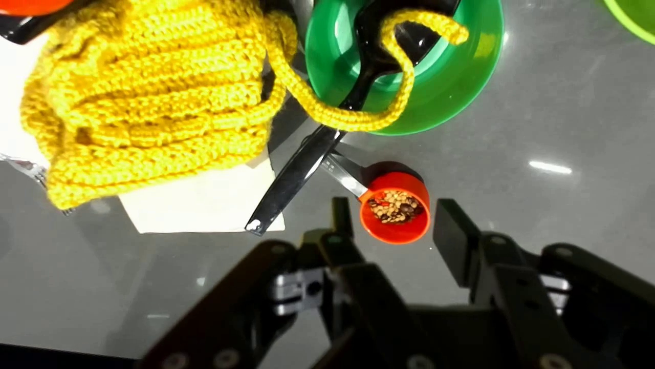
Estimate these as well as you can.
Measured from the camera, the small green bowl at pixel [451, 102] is 26 centimetres away.
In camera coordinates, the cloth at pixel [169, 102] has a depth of 26 centimetres.
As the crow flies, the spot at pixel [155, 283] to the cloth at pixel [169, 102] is 33 centimetres.
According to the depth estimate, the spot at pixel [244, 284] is 10 centimetres from the camera.
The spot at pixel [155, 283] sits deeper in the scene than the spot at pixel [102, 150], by 25 centimetres.
